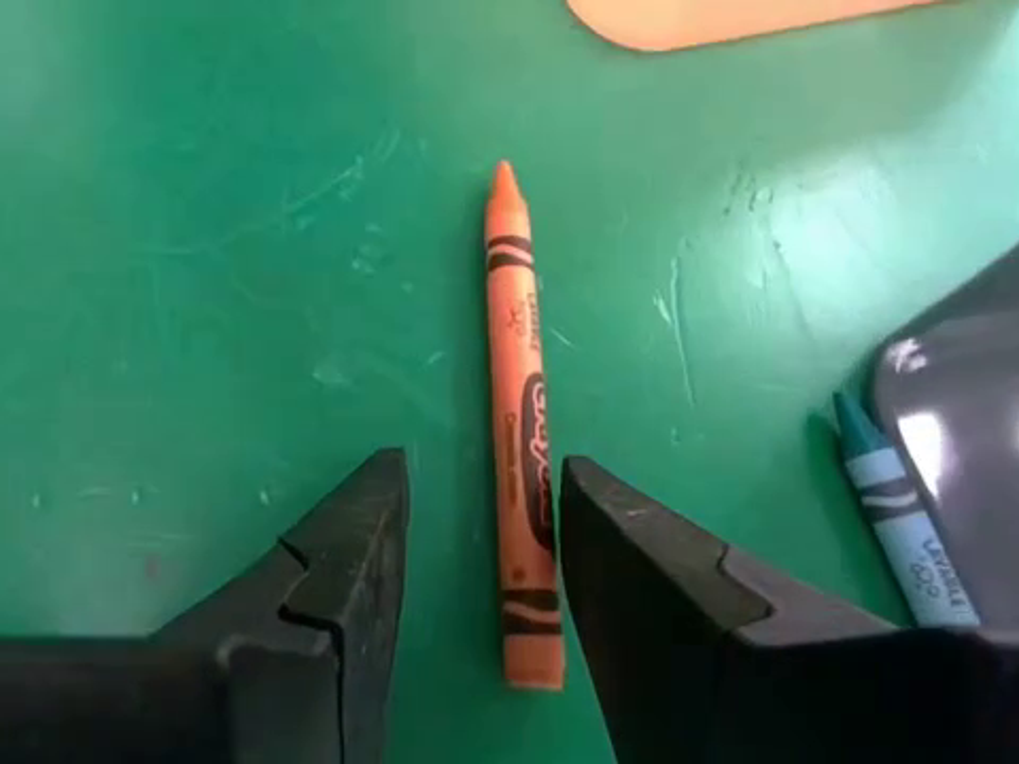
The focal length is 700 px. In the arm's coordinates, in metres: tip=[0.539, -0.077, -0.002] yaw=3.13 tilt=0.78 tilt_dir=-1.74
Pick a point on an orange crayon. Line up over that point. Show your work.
Orange crayon: pixel (521, 425)
Spot straight below the gripper: (496, 492)
Offset right in the picture ~ 0.002 m
Offset up in the picture ~ 0.008 m
Picture right, in the arm's axes = (cos(yaw), sin(yaw)) = (cos(3.13), sin(3.13)) = (-1.000, 0.012)
Picture up, in the arm's axes = (-sin(yaw), cos(yaw)) = (-0.012, -1.000)
Move = offset right * picture right + offset up * picture up = 0.002 * (-1.000, 0.012) + 0.008 * (-0.012, -1.000) = (-0.002, -0.008) m
Goal = tip + move = (0.539, -0.077) + (-0.002, -0.008) = (0.537, -0.085) m
Distance to move = sqrt((-0.002)**2 + (-0.008)**2) = 0.008 m
Lined up before the move (within 0.02 m)? 0.008 < 0.02, so yes
